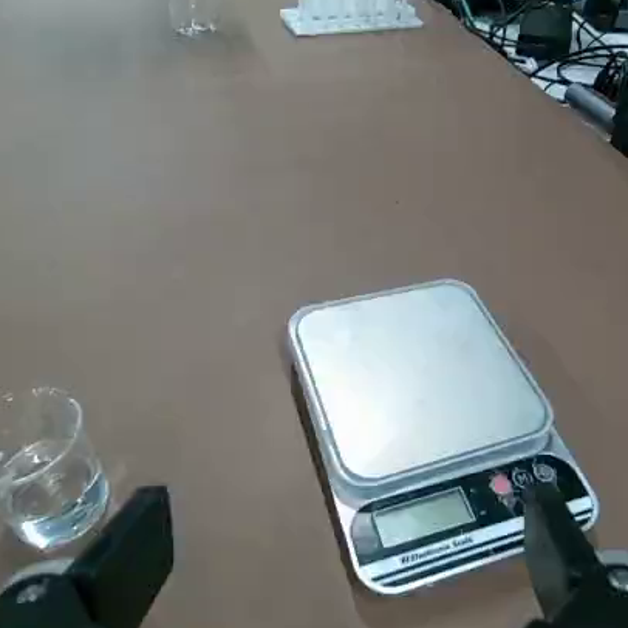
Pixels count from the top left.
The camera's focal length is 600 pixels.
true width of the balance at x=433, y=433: 15 centimeters
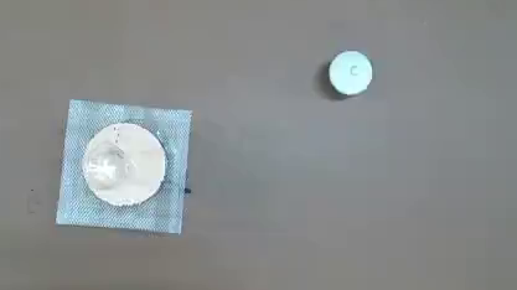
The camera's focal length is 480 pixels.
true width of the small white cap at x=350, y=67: 5 centimeters
